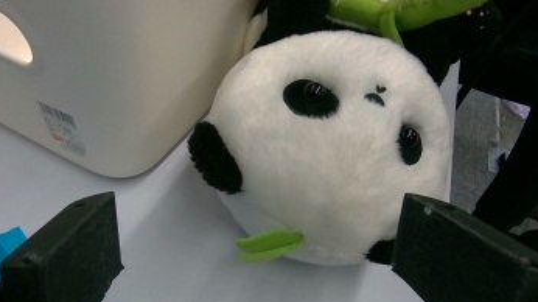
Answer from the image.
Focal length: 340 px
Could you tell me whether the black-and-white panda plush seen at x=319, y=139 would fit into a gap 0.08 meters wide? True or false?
False.
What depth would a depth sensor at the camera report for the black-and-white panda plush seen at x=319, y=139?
0.146 meters.
